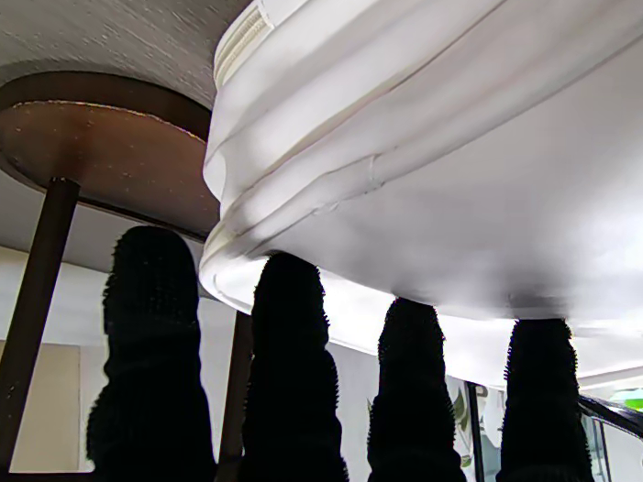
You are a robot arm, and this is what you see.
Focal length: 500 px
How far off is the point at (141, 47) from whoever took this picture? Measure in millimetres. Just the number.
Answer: 191
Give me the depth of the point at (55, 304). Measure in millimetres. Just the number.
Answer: 472
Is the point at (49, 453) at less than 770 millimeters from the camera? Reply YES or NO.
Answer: YES
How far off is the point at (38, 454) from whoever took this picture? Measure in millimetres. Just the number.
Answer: 409
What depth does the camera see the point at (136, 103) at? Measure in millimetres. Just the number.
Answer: 211
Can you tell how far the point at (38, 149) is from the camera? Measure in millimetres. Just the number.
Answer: 250
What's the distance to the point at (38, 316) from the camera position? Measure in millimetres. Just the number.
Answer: 268
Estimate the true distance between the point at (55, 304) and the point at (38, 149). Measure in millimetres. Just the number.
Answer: 265
